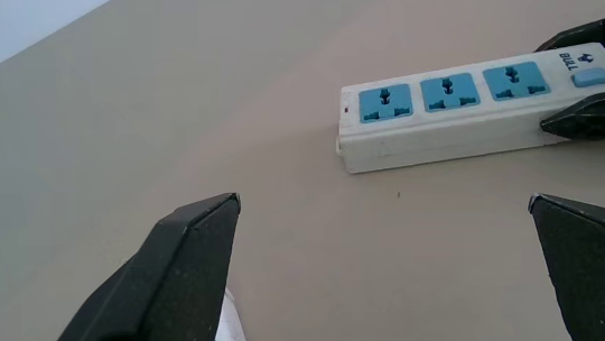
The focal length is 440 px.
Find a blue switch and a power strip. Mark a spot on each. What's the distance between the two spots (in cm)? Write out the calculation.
Blue switch: at (589, 77), depth ≈ 25.5 cm
Power strip: at (477, 109), depth ≈ 26.2 cm
Gap in the image plane ≈ 6.6 cm
Depth gap = 26.2 − 25.5 = 0.7 cm
Distance = √(gap in the image plane² + depth gap²) = √(6.6² + 0.7²) = 6.6 cm
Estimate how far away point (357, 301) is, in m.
0.231
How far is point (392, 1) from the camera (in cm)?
43.3
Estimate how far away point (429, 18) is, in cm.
39.8
